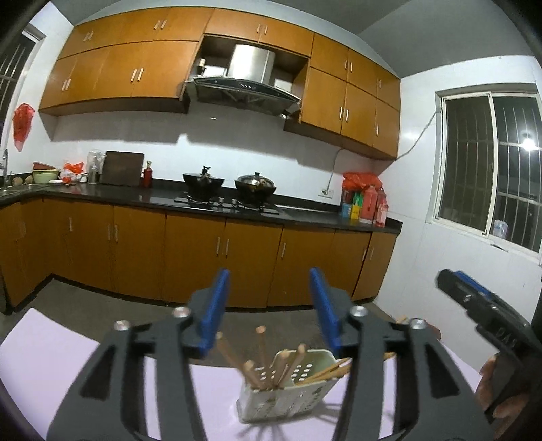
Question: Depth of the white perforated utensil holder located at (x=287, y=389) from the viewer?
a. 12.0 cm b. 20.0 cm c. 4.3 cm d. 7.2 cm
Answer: b.

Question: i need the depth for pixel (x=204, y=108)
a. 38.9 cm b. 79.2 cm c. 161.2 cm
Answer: c.

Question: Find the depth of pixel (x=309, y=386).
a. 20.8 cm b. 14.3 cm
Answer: a.

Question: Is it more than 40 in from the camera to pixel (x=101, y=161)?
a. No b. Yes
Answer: b.

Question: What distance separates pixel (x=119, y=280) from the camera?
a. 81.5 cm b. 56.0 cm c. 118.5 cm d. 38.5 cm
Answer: c.

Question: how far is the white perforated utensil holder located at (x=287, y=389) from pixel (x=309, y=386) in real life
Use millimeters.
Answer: 31 mm

